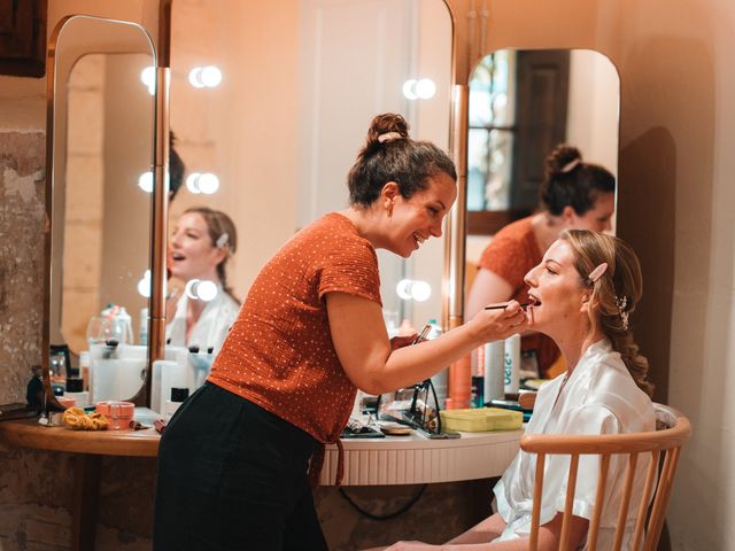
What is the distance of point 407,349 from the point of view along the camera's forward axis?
67.8 inches

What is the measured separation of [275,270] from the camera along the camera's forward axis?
175cm

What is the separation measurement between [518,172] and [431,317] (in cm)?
154

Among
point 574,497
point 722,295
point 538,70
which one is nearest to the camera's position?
point 574,497

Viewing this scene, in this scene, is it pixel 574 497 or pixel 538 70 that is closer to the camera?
pixel 574 497

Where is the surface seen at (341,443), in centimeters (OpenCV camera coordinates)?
(-5, 36, 213)

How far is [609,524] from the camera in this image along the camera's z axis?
1.75 meters

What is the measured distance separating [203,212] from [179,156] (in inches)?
6.4

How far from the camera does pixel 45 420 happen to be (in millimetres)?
2283

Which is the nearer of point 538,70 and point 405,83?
point 405,83

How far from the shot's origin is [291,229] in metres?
2.70

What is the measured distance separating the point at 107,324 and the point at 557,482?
4.16 ft

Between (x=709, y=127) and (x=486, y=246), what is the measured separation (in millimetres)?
863

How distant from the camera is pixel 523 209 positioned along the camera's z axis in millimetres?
3633

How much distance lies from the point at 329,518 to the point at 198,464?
3.15ft

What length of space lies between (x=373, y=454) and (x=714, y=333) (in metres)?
0.80

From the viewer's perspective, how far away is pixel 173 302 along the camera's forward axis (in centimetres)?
258

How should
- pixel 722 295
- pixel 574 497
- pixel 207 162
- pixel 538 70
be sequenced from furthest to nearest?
pixel 538 70, pixel 207 162, pixel 722 295, pixel 574 497

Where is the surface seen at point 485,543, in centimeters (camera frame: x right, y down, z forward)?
(22, 49, 186)

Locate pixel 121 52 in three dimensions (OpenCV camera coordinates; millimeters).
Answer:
(-612, -555, 2506)

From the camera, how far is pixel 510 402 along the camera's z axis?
2.61 meters

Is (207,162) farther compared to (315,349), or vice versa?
(207,162)

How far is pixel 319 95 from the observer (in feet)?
8.85
